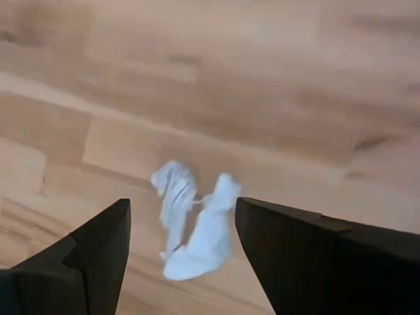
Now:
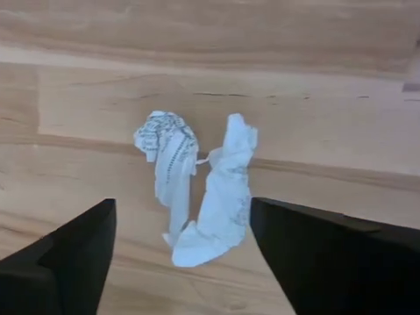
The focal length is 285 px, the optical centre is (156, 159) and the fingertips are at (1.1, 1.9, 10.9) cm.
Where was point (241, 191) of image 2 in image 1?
[221, 228]
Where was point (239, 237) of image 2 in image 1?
[216, 262]
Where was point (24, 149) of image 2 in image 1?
[69, 171]
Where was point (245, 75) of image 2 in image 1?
[235, 147]
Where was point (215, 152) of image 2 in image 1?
[207, 197]
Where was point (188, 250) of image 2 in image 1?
[176, 266]
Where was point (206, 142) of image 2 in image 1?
[202, 188]
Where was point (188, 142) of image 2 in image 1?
[189, 186]
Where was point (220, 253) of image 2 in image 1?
[200, 273]
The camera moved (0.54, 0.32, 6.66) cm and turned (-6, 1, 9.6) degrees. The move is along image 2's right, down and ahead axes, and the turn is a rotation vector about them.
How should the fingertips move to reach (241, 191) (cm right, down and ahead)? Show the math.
Same point in image 1: (221, 228)
Lens distortion: small, but the shift is too small to rely on once the turn is undone
Depth by eye ≈ 16.2 cm
Right of the camera = (x - centre x) × depth / focal length = (241 - 156) × 16.2 / 285 = 4.8 cm
Down from the camera = (y - centre y) × depth / focal length = (191 - 159) × 16.2 / 285 = 1.8 cm
From the fingertips = (right, down, depth) - fingertips = (4.8, 1.8, 16.2) - (1.1, 1.9, 10.9) = (3.7, -0.1, 5.3) cm
Between the fingers? no
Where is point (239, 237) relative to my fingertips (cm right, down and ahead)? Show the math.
Same point in image 1: (216, 262)
Lens distortion: small
Corrected for the turn = (216, 262) rotated by (6, -1, -9.6) degrees = (222, 219)
Parallax in y = 219 - 237 = -18 px
Pixels from centre = 219 - 159 = 60 px
Depth = (focal length × move down - pixels from centre × move ahead) / parallax = (285 × 0.32 - 60 × 6.66) / (-18) = (91.2 - 399.6) / (-18) = -308.4 / (-18) = 17.1 cm
Right of the camera = (x - centre x) × depth / focal length = (239 - 156) × 17.1 / 285 = 5.0 cm
Down from the camera = (y - centre y) × depth / focal length = (237 - 159) × 17.1 / 285 = 4.7 cm
From the fingertips = (right, down, depth) - fingertips = (5.0, 4.7, 17.1) - (1.1, 1.9, 10.9) = (3.9, 2.8, 6.2) cm
Between the fingers? no
